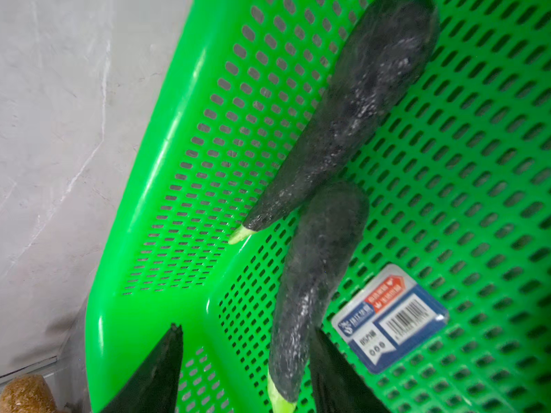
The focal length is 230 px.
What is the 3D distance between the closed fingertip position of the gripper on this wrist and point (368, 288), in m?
0.083

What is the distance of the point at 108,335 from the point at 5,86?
0.658ft

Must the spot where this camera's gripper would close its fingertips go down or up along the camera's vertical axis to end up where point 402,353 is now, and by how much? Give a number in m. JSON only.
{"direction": "down", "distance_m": 0.025}

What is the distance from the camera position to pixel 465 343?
0.125 meters

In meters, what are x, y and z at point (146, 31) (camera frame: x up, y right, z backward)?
(0.144, -0.114, -0.191)

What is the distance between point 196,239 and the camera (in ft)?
0.550

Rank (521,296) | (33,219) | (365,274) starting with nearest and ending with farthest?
(521,296) < (365,274) < (33,219)

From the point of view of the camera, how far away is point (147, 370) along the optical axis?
62mm

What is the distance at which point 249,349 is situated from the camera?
19.0cm

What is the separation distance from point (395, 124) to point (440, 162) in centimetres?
3.1

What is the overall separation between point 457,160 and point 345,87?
66 mm

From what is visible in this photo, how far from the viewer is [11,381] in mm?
371

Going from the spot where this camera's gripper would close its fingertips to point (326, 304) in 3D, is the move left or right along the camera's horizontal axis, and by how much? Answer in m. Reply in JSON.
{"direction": "right", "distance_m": 0.040}

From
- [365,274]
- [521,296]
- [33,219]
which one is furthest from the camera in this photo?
[33,219]

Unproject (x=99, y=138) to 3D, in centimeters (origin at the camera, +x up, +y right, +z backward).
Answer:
(6.9, -19.2, -23.1)

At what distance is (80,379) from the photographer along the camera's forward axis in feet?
1.385

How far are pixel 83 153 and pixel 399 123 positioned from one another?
29.6 cm

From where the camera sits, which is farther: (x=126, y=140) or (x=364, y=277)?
(x=126, y=140)

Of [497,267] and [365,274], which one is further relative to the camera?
[365,274]

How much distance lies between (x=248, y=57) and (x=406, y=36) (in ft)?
0.234

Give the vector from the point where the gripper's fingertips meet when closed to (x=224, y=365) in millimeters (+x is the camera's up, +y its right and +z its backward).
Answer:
(-80, -35, -105)

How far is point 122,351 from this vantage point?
0.542 ft

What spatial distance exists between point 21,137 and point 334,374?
0.298m

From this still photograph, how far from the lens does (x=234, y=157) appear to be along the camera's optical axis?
0.474 ft

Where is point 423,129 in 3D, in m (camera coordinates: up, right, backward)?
(0.038, 0.078, -0.134)

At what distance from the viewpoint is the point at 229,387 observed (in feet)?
0.631
